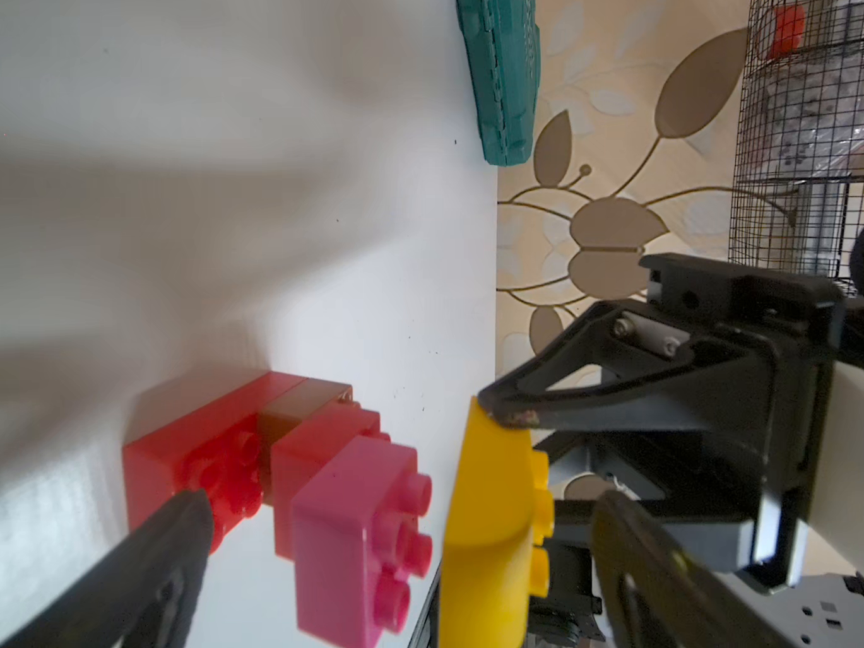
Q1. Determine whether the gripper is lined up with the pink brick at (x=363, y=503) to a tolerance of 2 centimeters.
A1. Yes

